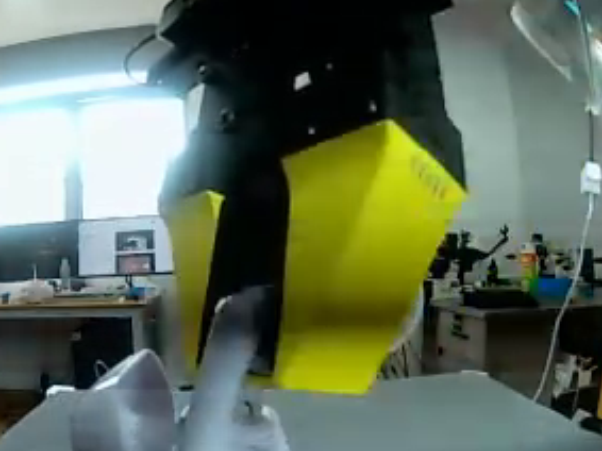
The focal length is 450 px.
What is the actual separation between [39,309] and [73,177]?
123.5cm

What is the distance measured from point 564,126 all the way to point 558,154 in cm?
25.6

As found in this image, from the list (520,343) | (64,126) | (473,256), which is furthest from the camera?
(64,126)

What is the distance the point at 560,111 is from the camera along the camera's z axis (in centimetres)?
304.7

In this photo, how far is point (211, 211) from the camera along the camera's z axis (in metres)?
0.085

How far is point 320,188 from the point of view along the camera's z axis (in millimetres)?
65

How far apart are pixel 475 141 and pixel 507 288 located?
5.342 ft

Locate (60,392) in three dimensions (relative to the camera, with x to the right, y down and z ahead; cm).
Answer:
(-35.5, 24.3, 56.3)

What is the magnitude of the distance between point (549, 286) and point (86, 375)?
2.218m

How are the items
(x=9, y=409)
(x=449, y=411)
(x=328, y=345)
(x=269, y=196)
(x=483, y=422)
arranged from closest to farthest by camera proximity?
(x=328, y=345)
(x=269, y=196)
(x=483, y=422)
(x=449, y=411)
(x=9, y=409)

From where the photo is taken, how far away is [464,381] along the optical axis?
0.635 m

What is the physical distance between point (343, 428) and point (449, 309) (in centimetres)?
128.8

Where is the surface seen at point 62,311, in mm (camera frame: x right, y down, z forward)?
(-1086, 374, 1816)

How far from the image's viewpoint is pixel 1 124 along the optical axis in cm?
268.4

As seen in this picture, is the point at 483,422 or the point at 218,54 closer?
the point at 218,54

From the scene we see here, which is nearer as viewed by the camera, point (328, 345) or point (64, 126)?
point (328, 345)

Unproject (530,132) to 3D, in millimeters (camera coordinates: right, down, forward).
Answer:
(1739, -744, 3020)

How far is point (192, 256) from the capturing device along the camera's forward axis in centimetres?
9.0

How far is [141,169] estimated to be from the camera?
283.5 cm

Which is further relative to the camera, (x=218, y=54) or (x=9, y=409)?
(x=9, y=409)

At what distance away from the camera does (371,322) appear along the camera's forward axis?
0.216 ft

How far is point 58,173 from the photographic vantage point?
273.8cm

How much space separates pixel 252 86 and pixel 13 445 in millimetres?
476
